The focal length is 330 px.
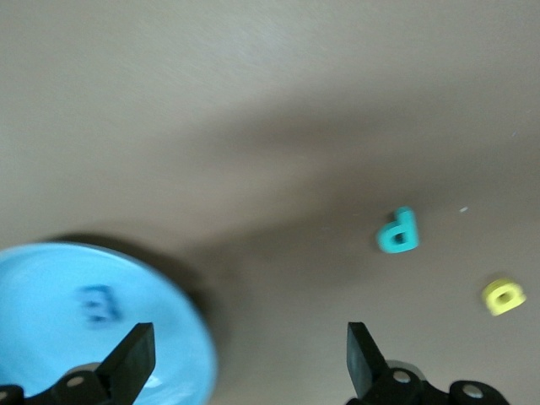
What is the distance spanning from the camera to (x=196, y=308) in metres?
0.27

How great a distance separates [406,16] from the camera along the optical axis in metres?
0.19

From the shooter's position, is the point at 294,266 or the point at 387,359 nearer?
the point at 294,266

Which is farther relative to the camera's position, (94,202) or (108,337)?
(108,337)

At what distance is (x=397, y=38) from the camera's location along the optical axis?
19.8 cm

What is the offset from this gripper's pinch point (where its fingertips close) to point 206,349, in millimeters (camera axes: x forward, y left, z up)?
(86, 41, -48)

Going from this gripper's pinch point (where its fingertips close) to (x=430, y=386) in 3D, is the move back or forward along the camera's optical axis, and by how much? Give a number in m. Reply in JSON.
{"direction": "back", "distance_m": 0.058}

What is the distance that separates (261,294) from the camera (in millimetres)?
263

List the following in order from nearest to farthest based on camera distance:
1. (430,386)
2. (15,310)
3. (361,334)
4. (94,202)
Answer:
(430,386) < (361,334) < (94,202) < (15,310)

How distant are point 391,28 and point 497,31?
0.06 m

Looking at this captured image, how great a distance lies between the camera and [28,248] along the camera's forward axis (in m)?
0.22

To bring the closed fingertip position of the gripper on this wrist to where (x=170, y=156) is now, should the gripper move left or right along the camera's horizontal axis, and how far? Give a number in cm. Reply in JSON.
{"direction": "left", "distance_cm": 6.0}

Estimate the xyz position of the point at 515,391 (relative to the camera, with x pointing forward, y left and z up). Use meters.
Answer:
(0.296, -0.221, -0.168)

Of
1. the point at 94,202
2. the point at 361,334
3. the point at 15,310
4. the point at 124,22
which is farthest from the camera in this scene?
the point at 15,310

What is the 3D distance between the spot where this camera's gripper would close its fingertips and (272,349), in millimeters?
133

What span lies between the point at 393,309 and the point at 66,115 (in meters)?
0.28

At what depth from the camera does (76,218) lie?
0.792 feet

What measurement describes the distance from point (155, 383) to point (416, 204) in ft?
0.87

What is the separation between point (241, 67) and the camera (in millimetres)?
205

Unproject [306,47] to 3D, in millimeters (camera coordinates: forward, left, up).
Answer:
(201, -21, 98)

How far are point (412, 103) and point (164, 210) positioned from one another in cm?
18.5

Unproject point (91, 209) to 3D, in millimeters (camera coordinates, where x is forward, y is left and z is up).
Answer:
(239, 133, -3)

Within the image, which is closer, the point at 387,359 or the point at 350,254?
the point at 350,254

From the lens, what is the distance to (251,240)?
0.25 m

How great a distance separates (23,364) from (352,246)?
29.3cm

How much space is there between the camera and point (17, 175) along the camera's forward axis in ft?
0.76

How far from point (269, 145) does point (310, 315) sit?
0.473 ft
